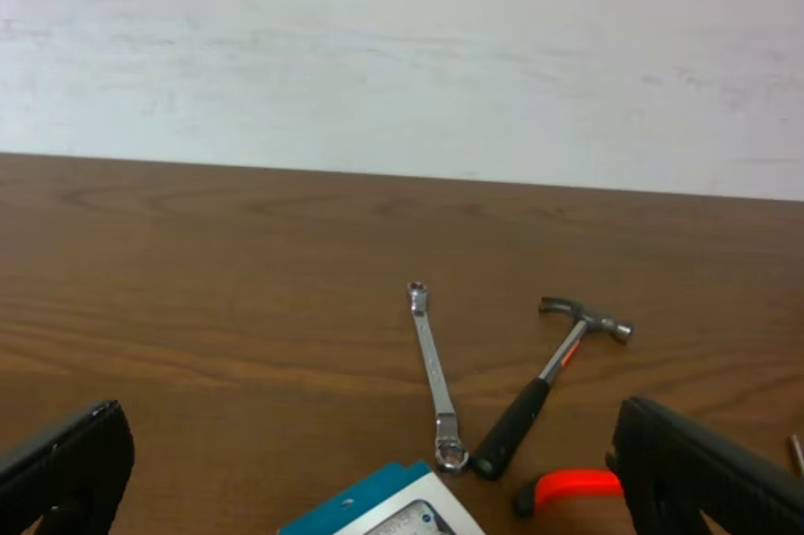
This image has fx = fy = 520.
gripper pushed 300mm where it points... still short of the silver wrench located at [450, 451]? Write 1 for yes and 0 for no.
0
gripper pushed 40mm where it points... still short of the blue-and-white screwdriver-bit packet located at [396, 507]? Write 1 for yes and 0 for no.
1
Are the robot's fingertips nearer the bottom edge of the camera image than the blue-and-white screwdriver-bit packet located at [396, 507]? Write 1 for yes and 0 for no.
0.
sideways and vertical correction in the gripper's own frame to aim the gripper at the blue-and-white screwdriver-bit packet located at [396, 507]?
Go 0.6in right and 5.3in down.
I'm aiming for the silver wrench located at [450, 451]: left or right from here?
It's right for the silver wrench located at [450, 451].
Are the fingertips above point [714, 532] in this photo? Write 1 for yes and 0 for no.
1.
